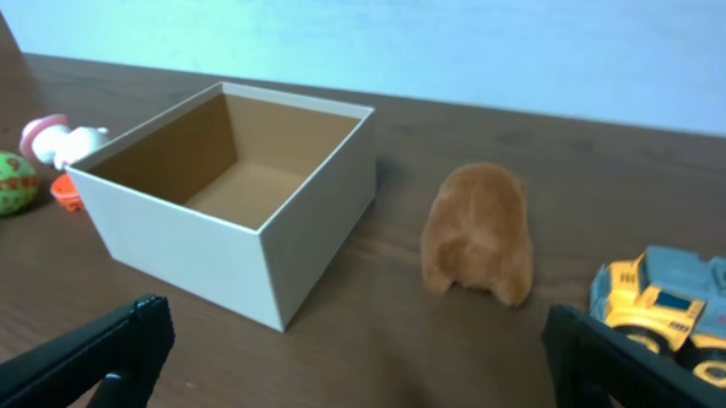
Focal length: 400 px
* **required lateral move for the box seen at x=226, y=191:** Left
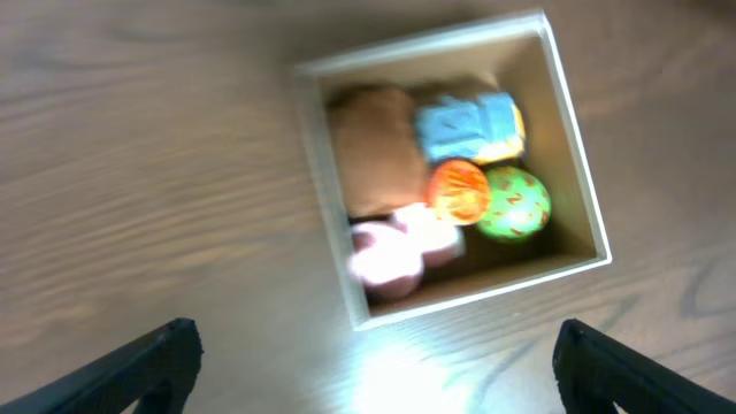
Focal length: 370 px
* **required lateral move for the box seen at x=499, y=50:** Right
